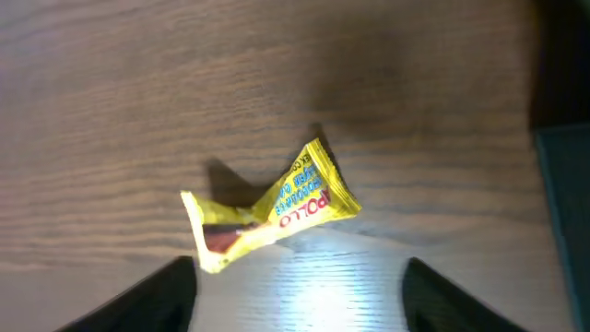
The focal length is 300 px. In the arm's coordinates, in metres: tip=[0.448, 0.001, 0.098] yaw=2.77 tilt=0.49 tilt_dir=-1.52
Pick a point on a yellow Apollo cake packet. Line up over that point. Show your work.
Yellow Apollo cake packet: pixel (308, 199)
Where the gripper would land: (326, 222)
Error right in the image ≈ -0.009 m
Error up in the image ≈ 0.014 m
Image right, in the arm's axes = (cos(yaw), sin(yaw)) = (cos(2.77), sin(2.77)) = (-0.932, 0.363)
Image up, in the arm's axes = (-sin(yaw), cos(yaw)) = (-0.363, -0.932)
Move = error right × image right + error up × image up = -0.009 × (-0.932, 0.363) + 0.014 × (-0.363, -0.932) = (0.003, -0.016) m
Target = tip + move = (0.448, 0.001) + (0.003, -0.016) = (0.451, -0.015) m
Length of the move = √(0.003² + (-0.016)²) = 0.016 m
Lined up before the move (within 0.02 m)? 0.016 < 0.02, so yes
